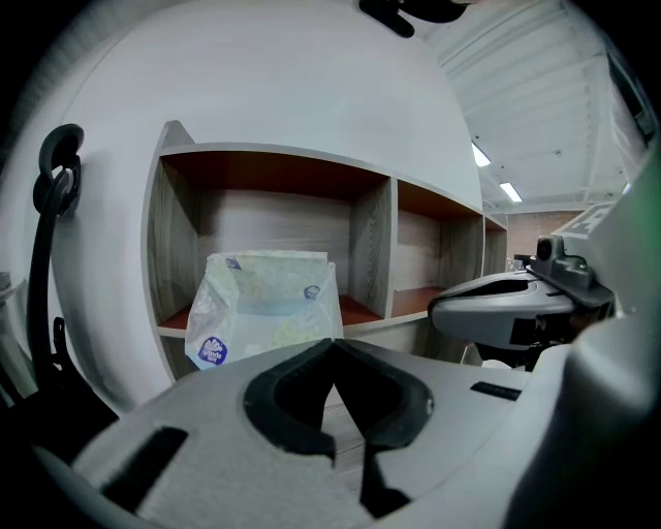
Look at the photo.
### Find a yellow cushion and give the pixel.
I can't spot any yellow cushion.

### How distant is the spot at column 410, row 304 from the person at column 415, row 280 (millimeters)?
I can't tell, because I don't see any person.

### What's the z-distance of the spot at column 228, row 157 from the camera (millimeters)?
142 millimeters

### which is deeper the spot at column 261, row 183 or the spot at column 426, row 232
the spot at column 426, row 232

